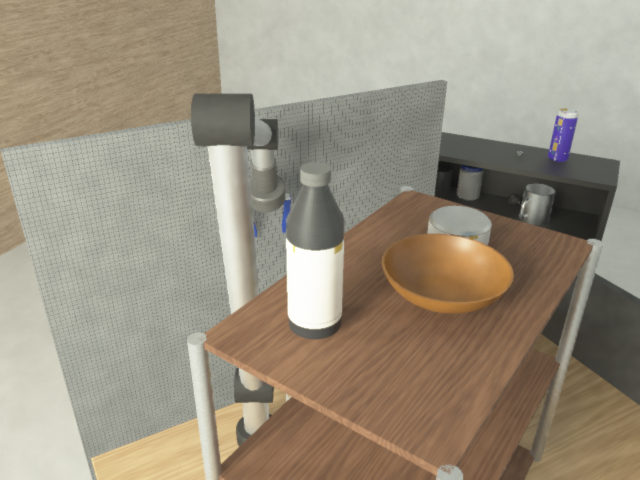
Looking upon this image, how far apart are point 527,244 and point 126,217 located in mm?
782

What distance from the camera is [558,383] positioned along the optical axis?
956mm

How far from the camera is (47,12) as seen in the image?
122.07 inches

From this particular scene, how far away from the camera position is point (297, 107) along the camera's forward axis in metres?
1.286

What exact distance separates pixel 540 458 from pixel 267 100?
385.3 centimetres

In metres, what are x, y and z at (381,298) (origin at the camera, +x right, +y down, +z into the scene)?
(0.074, 0.071, 0.715)

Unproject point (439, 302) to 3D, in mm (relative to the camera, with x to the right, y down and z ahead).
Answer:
(129, 68, 641)

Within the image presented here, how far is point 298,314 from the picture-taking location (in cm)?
63.8

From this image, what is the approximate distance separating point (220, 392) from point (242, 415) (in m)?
0.433

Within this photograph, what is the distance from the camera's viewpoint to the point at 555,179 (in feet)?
5.677

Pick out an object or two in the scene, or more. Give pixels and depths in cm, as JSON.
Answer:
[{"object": "bottle", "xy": [315, 256], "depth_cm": 59.4}]

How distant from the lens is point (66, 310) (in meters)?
1.230

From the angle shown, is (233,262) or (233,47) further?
(233,47)

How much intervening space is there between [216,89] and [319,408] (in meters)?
4.330

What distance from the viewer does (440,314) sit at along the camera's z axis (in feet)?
2.259

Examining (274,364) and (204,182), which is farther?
(204,182)

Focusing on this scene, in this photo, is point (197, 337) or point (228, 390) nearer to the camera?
point (197, 337)

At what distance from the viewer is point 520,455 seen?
3.443ft
